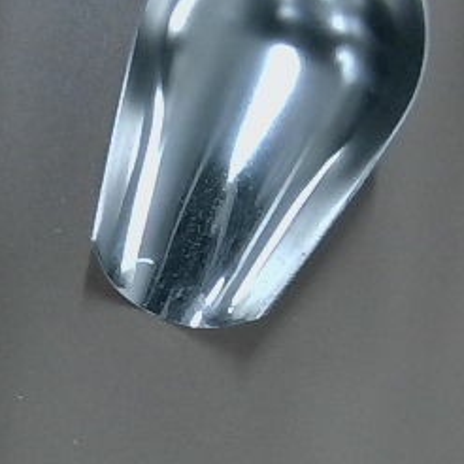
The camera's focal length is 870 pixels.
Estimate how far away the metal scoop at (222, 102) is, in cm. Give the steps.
True span ~ 9.3 cm
Edges: (125, 76), (387, 147)
Span in pixels = sqrt((387 - 125)**2 + (147 - 76)**2) = 271 px
Depth = focal length * true span / span in pixels = 870 * 9.3 / 271 = 29.9 cm
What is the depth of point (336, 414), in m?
0.33
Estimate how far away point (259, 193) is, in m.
0.31
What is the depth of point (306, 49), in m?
0.30
